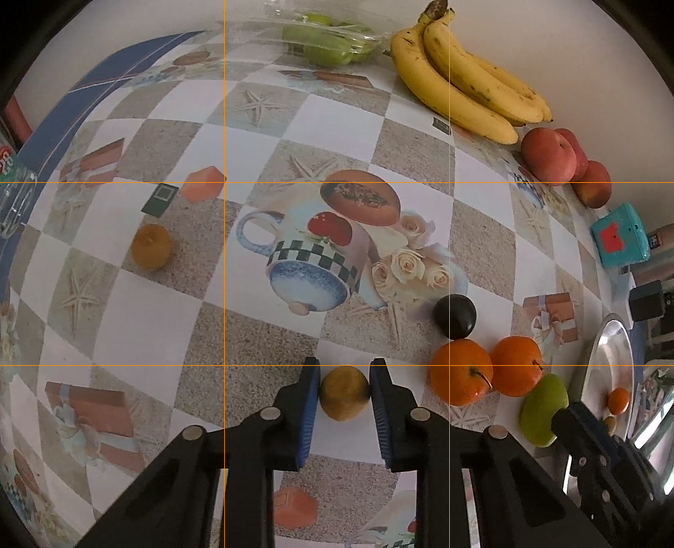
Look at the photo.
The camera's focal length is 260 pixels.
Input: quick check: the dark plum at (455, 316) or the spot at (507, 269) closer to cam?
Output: The dark plum at (455, 316).
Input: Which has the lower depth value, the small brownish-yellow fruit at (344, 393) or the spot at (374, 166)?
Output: The small brownish-yellow fruit at (344, 393).
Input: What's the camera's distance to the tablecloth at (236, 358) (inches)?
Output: 4.8 inches.
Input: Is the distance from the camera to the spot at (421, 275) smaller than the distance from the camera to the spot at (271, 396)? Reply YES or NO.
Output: NO.
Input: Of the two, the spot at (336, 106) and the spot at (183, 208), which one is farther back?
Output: The spot at (336, 106).
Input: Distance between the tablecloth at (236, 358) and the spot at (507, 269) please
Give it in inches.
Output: 7.7 inches.
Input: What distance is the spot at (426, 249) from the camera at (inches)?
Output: 6.3 inches.
